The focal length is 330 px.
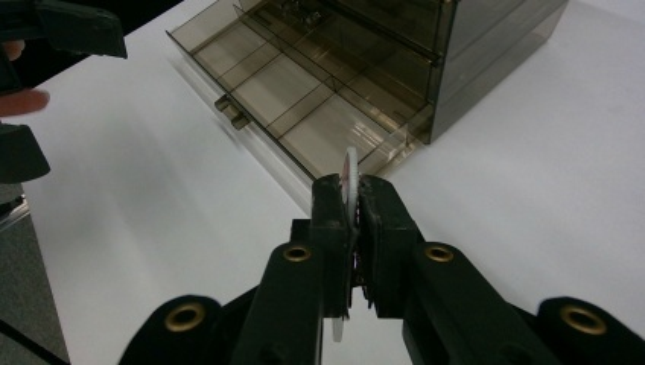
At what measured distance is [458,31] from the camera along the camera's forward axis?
0.479 feet

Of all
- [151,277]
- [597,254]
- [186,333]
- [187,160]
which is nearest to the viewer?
[186,333]

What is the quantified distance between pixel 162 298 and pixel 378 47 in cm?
19.9

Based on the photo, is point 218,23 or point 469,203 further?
point 218,23

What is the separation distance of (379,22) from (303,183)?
0.351ft

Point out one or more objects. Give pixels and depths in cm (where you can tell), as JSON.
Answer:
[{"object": "flat sticker", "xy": [350, 172]}, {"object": "drawer", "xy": [305, 107], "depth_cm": 25.3}]

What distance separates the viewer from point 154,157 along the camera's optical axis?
25.8cm

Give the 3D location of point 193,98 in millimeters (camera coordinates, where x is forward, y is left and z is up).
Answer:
(282, 109, 72)

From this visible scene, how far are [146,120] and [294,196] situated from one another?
0.156 meters

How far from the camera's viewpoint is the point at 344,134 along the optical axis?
0.769ft

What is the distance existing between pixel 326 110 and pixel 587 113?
17.1 centimetres

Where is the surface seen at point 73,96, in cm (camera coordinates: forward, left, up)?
(31.4, 23.7, 8.2)

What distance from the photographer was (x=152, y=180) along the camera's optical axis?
24.7 centimetres

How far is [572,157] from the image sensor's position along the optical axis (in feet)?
0.644

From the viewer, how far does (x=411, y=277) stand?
6.9 cm

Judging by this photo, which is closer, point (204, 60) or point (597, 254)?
point (597, 254)

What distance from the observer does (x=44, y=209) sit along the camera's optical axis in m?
0.254

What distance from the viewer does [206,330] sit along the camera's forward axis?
54 mm
